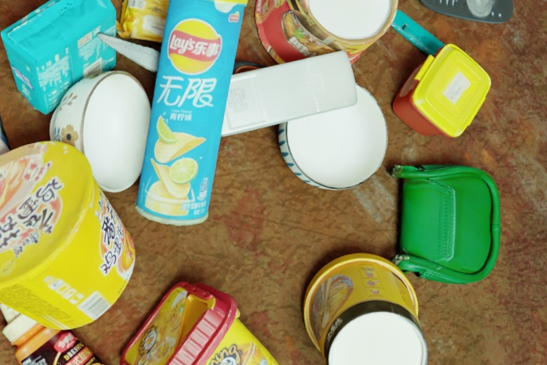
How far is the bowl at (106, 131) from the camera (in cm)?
70.6
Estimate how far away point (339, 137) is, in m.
0.763
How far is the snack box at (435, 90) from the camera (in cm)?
84.6
